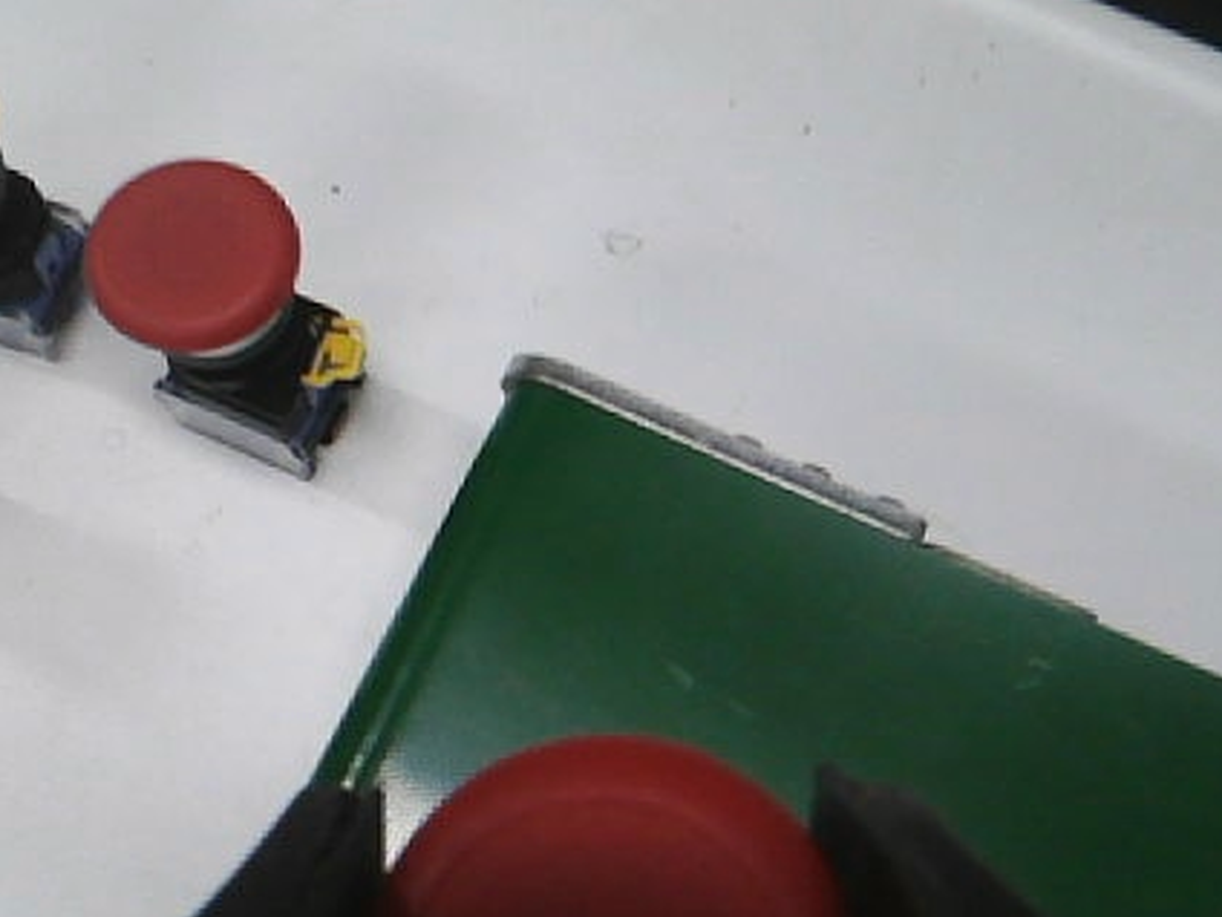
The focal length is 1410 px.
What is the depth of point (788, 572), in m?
0.25
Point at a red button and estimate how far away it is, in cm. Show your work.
Position in the image: (197, 243)
Edges: (87, 256), (298, 256)
Span in the image = 298 − 87 = 211 px
Physical span ≈ 3.7 cm
Distance from the camera = focal length × physical span ÷ span in the image = 1410 × 3.7 ÷ 211 = 24.7 cm
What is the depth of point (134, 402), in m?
0.32
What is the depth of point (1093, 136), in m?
0.35
